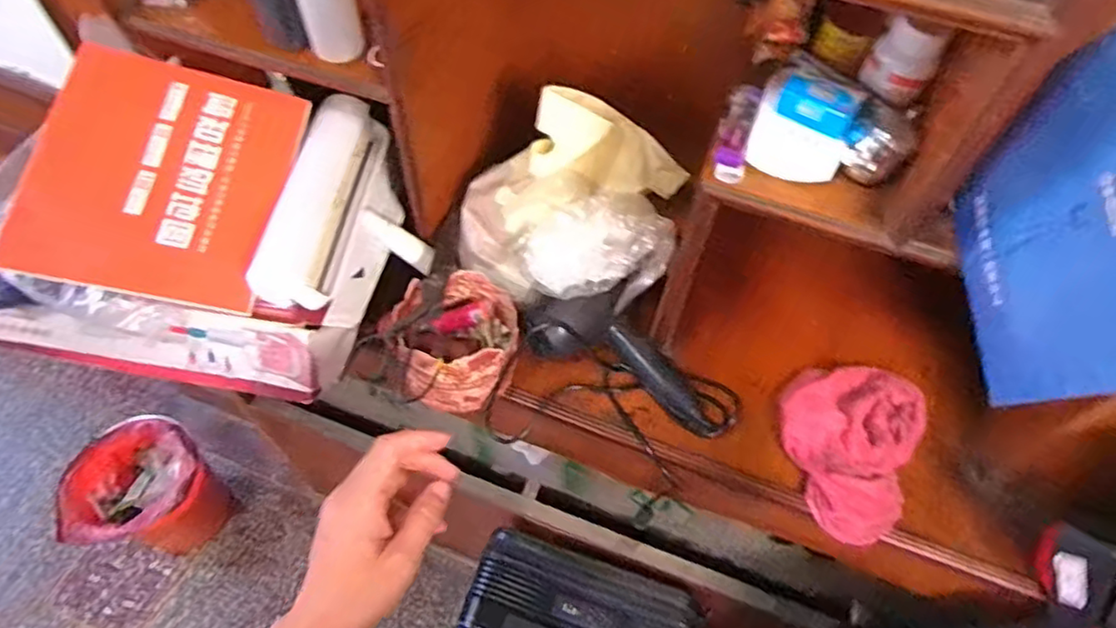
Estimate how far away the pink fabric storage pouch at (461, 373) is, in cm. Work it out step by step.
Endpoints: (375, 329), (518, 329)
Real size ~ 14.9 cm
Apparent size = 518 - 375 = 143 px
Focal length ~ 650 px
Depth = focal length * real size / apparent size = 650 * 14.9 / 143 = 67.7 cm
